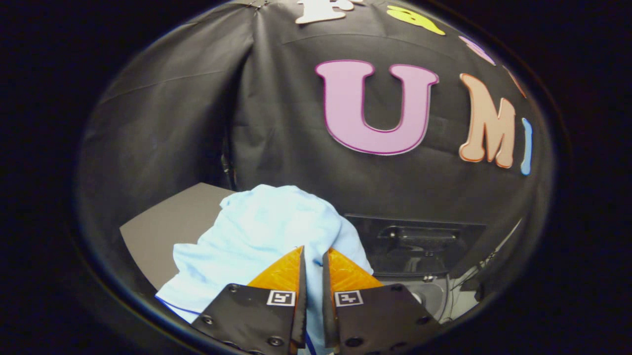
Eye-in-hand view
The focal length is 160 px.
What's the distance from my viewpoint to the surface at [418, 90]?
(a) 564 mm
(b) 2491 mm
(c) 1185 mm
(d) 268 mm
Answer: d
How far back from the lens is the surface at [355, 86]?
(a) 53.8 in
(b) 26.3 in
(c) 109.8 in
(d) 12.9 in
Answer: d
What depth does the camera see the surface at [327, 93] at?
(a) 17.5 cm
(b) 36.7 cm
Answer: b
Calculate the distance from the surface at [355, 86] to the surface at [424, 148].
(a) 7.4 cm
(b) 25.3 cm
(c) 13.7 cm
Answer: b
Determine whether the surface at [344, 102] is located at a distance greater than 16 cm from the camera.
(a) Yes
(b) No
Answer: a
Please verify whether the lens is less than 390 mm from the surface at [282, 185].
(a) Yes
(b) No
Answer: b
